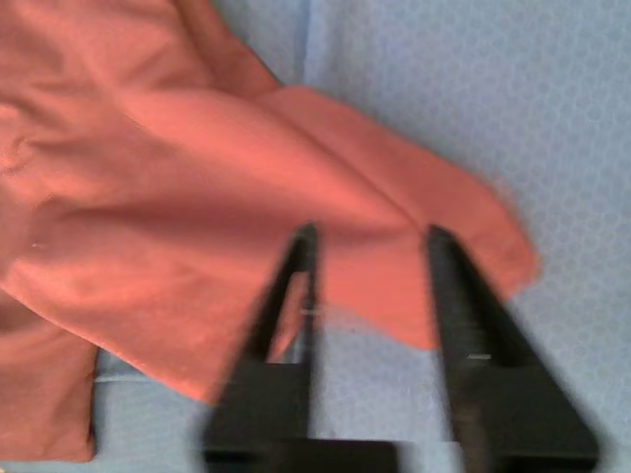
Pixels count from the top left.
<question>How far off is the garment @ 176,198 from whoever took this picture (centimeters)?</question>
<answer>22.7 centimeters</answer>
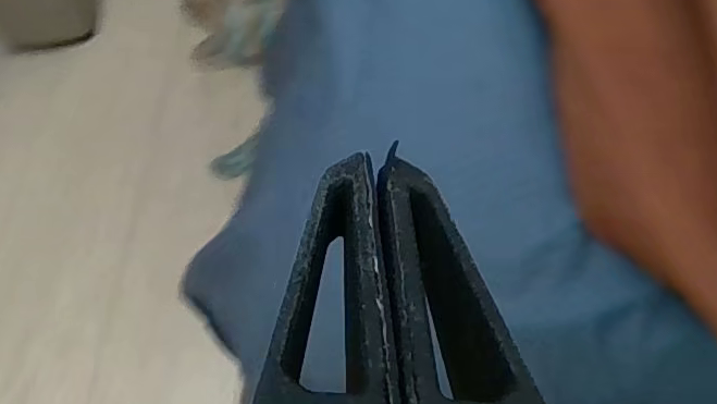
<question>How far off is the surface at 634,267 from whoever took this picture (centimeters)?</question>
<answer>42.2 centimeters</answer>
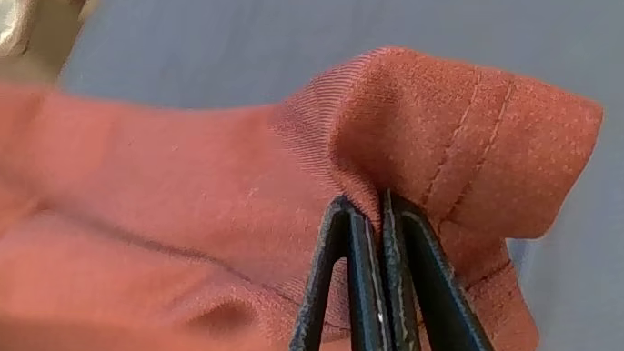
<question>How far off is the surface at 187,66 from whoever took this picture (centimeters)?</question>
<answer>65.0 centimeters</answer>
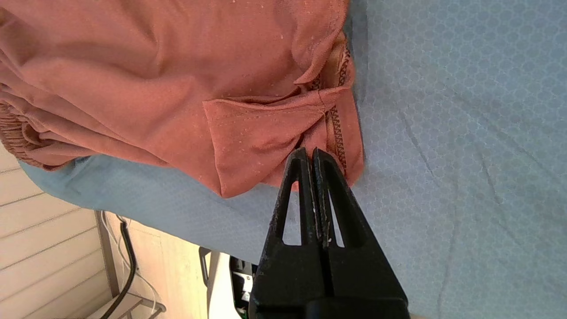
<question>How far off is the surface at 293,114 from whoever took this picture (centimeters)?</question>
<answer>20.9 centimeters</answer>
